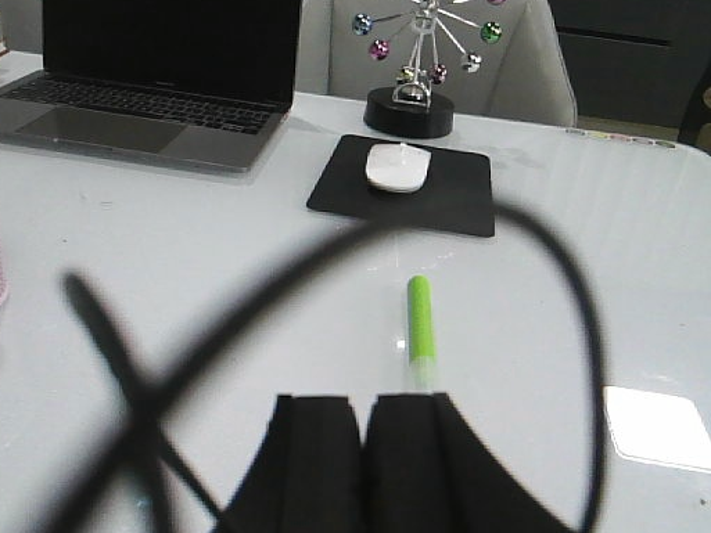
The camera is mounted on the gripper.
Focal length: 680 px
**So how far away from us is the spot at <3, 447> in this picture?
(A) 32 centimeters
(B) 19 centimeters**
(A) 32 centimeters

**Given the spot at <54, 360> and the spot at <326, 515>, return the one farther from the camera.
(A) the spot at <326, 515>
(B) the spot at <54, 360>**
(B) the spot at <54, 360>

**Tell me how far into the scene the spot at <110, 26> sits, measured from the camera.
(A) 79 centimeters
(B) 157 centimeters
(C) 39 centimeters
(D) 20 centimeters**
(A) 79 centimeters

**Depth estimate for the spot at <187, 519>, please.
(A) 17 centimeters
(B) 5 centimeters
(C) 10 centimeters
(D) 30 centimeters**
(D) 30 centimeters

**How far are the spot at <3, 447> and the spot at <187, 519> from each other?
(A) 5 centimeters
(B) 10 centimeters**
(B) 10 centimeters

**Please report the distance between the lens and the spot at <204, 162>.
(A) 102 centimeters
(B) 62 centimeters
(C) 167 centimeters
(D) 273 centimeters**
(B) 62 centimeters

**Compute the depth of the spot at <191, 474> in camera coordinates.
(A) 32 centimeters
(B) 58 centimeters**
(A) 32 centimeters

